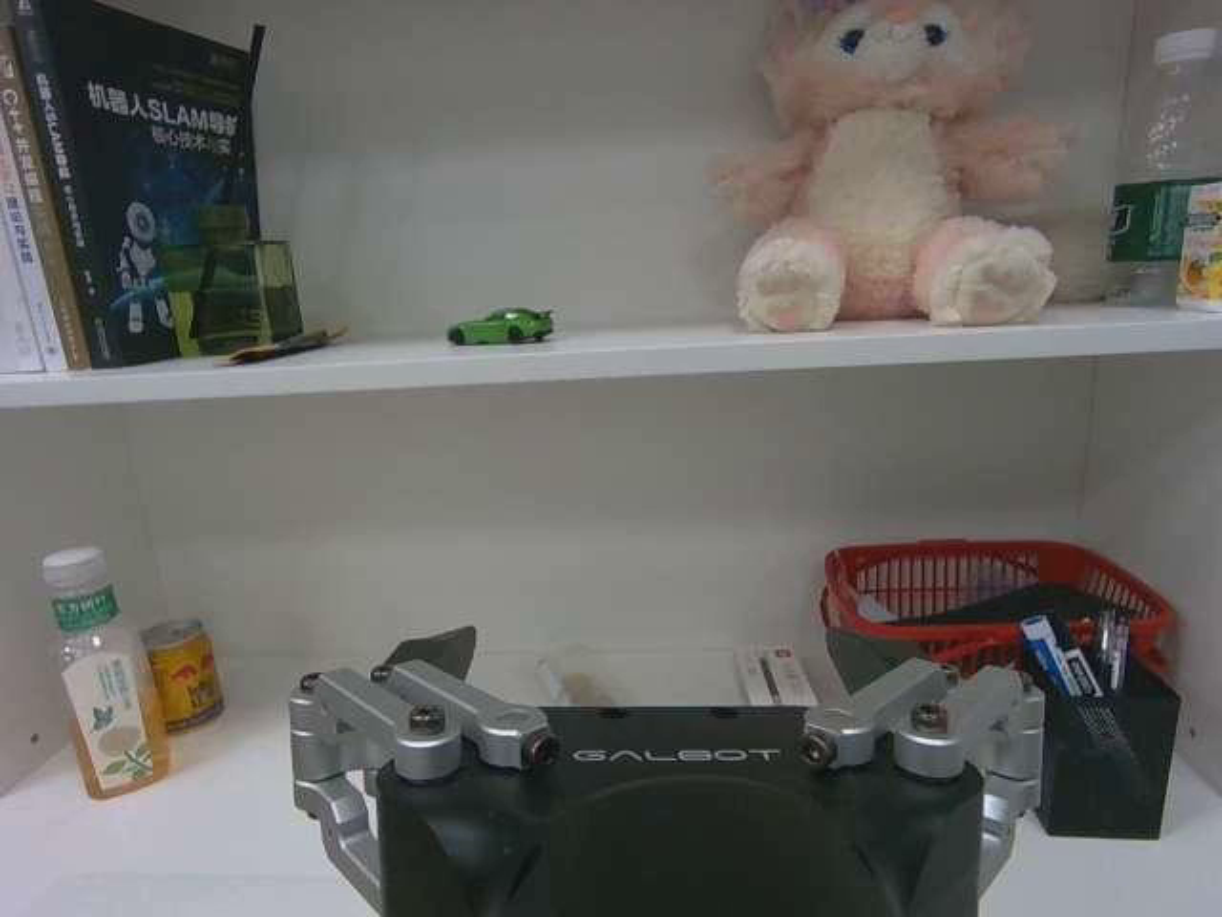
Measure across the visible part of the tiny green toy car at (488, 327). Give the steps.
True span ≈ 7.7 cm
Edge pixels: (451, 329), (552, 325)
Span in pixels = √((552 - 451)² + (329 - 325)²) = 101 px
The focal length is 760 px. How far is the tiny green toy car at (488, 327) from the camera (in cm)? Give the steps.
Distance = focal length · true span / span in pixels = 760 · 7.7 / 101 = 57.9 cm
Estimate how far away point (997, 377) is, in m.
0.695
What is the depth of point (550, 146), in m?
0.670
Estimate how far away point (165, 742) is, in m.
0.641
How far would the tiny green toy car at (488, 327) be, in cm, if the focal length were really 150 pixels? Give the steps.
Distance = focal length · true span / span in pixels = 150 · 7.7 / 101 = 11.4 cm
